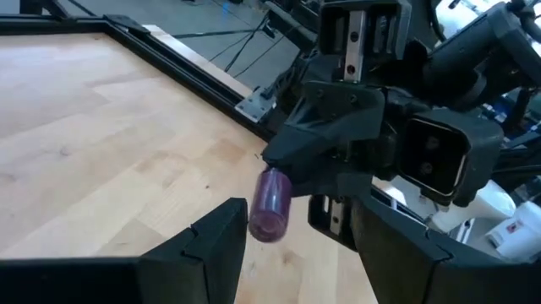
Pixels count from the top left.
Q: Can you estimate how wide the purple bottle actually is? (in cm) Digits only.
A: 1.6
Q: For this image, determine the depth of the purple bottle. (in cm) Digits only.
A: 11.0
